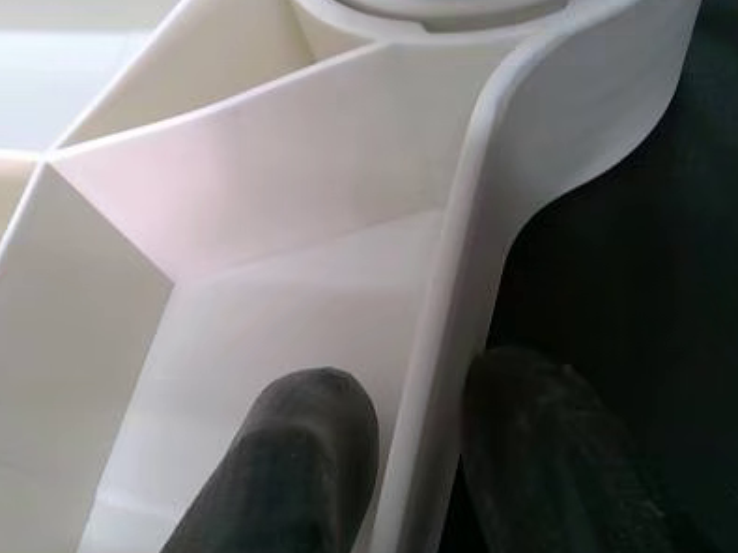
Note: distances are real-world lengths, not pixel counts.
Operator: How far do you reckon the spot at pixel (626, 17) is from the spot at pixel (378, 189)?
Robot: about 48 millimetres
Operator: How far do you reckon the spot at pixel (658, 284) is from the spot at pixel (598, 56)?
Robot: about 50 millimetres
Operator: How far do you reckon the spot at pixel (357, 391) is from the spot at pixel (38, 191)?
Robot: about 72 millimetres
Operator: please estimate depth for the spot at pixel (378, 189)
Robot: about 133 millimetres
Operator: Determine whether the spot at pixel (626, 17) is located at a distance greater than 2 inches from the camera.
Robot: yes
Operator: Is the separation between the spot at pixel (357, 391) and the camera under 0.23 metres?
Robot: yes
